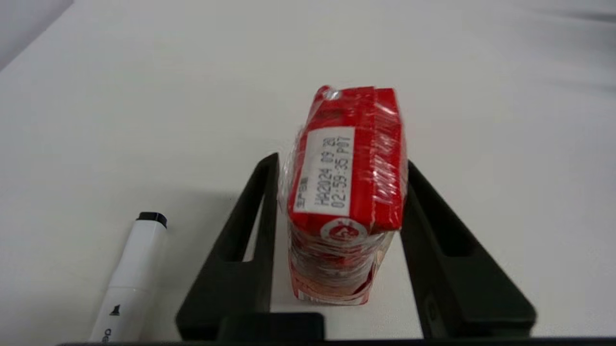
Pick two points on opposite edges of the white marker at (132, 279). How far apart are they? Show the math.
Real size ≈ 1.9 cm
Endpoints: (113, 272), (156, 288)
Apparent size = sqrt((156 - 113)^2 + (288 - 272)^2) = 46 px
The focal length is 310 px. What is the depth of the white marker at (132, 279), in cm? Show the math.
Depth = focal length * real size / apparent size = 310 * 1.9 / 46 = 12.8 cm
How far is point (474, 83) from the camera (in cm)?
23.1
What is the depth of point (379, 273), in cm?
15.0
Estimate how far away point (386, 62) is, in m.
0.241
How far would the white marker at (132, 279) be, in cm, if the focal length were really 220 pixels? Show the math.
Depth = focal length * real size / apparent size = 220 * 1.9 / 46 = 9.1 cm
